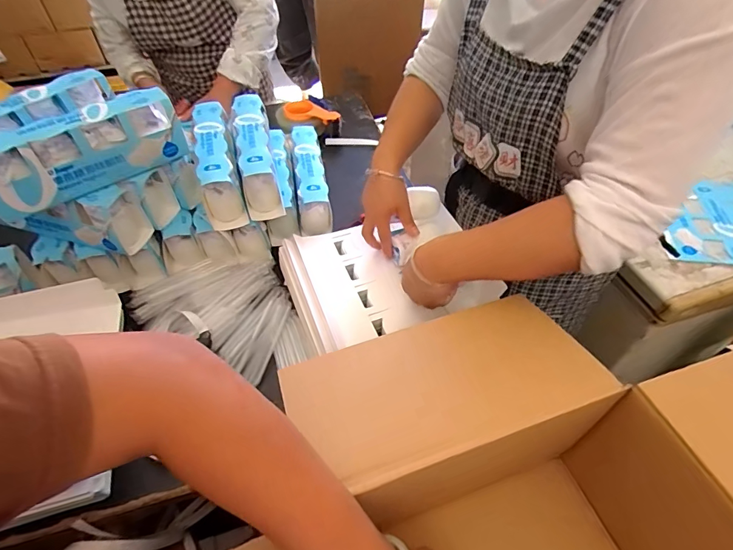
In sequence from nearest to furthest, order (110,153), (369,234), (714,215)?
1. (110,153)
2. (369,234)
3. (714,215)

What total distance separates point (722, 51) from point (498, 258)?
259 mm

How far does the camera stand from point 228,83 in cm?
102.5

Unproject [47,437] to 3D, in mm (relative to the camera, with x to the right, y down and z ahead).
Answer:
(-154, 78, 203)

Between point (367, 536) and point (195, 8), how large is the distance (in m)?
1.175

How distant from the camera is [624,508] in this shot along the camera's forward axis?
1.619ft

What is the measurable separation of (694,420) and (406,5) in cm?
122.5

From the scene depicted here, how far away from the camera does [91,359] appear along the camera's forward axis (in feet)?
0.786

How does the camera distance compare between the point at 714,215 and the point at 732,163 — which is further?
the point at 732,163

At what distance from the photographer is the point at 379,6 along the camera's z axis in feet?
4.071

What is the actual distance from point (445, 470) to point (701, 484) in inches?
10.61

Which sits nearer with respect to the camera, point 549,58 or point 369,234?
point 549,58

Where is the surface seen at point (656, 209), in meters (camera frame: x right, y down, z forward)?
(0.280, -0.064, 0.408)

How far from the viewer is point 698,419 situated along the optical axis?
0.456 metres

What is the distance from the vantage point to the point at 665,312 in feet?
2.492

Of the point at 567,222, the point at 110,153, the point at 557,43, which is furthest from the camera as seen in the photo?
the point at 110,153

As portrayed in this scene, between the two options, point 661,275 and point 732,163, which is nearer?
point 661,275

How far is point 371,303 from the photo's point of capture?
69.8 cm

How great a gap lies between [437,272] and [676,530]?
0.381m

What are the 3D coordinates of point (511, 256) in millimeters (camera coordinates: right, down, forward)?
(163, -21, 476)

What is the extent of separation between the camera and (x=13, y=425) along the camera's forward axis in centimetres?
19.6

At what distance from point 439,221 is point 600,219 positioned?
357 mm

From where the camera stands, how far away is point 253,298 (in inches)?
28.53
